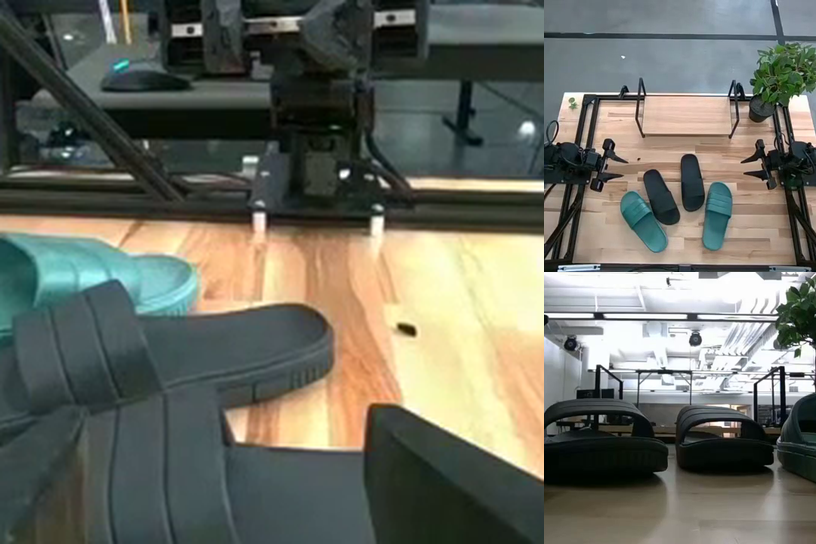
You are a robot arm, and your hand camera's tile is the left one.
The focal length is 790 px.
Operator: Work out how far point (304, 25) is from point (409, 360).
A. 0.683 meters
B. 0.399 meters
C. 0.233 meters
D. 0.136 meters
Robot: C.
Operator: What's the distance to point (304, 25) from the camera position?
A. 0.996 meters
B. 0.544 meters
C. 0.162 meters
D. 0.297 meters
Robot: B.
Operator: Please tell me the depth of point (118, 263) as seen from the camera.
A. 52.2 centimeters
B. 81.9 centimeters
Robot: A.
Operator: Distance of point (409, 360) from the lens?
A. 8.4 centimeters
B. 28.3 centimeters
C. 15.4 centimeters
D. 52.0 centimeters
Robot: D.
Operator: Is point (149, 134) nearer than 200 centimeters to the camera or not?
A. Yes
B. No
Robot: A.
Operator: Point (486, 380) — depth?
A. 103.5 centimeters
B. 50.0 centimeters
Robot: B.
